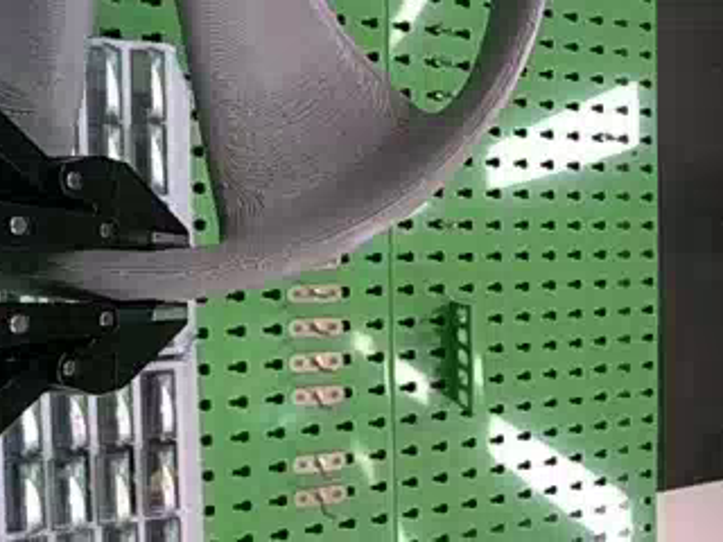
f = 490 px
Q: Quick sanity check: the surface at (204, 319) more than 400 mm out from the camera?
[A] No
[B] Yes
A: B
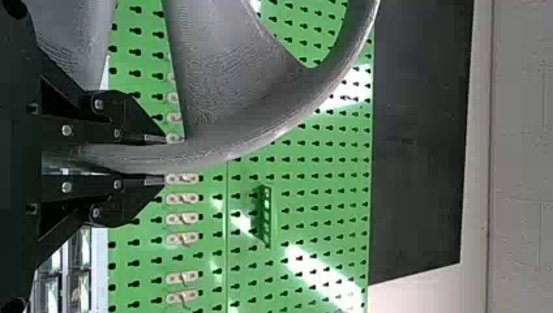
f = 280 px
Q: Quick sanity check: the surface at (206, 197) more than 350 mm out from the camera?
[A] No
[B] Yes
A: B
